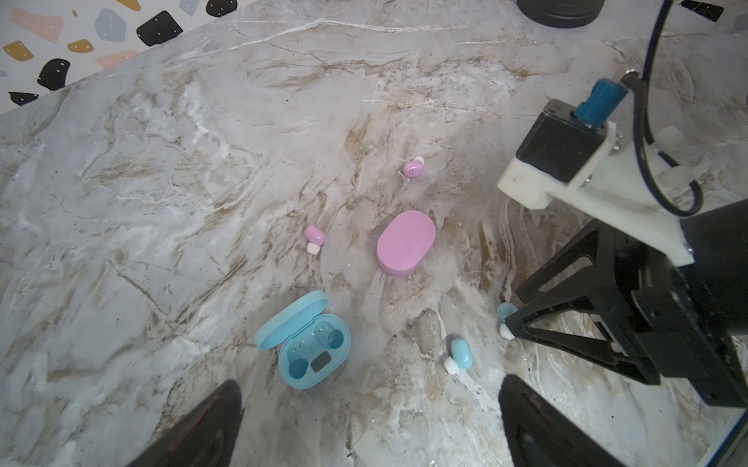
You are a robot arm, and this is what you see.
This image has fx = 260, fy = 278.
Question: For a two-finger grasp, how wide is the pink case at pixel (x=409, y=236)? Tell me briefly.
Answer: Approximately 4.1 cm.

Question: Give me the direct distance from the pink case at pixel (x=409, y=236) to the blue charging case at pixel (x=313, y=334). Answer in a sentence.
Answer: It comes to 11.0 cm.

Question: Please estimate the real-world length of the pink case at pixel (x=409, y=236), taking its longest visible dimension. Tell me briefly.
Answer: Roughly 6.1 cm at its longest.

Question: In this picture, how far from the camera is the pink case at pixel (x=409, y=236)? Answer in a sentence.
Answer: Its depth is about 22.7 cm.

